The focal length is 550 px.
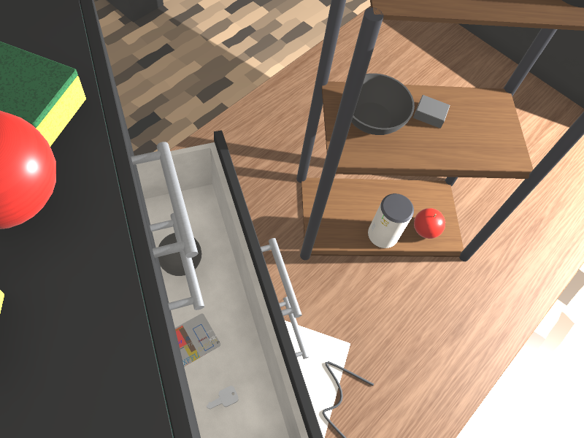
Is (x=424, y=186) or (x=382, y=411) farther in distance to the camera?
(x=424, y=186)

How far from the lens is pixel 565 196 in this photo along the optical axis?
50.44 inches

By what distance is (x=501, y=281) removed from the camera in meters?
1.16

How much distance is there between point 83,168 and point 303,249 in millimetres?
720

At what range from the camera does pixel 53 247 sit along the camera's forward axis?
0.38 metres

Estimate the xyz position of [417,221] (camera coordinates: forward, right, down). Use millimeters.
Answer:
(1154, 263, 5)

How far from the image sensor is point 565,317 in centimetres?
190.1

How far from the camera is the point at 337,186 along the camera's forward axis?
4.019ft

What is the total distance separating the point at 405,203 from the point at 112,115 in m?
0.73

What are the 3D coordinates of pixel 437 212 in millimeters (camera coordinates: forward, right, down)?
(1152, 305, -15)

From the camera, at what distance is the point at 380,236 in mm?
1120

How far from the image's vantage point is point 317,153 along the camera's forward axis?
1270 millimetres

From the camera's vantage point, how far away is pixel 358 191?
1.22 m

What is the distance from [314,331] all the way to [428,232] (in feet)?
1.04

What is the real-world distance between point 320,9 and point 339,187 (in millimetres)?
1573

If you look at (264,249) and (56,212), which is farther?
(264,249)

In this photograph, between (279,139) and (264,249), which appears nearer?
(264,249)
